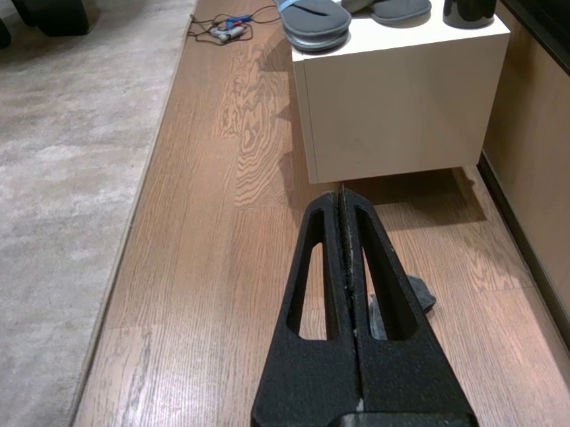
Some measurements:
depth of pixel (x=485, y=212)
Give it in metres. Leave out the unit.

0.99

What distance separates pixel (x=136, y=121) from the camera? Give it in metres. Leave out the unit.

1.42

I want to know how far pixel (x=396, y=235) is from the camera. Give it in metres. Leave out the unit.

0.97

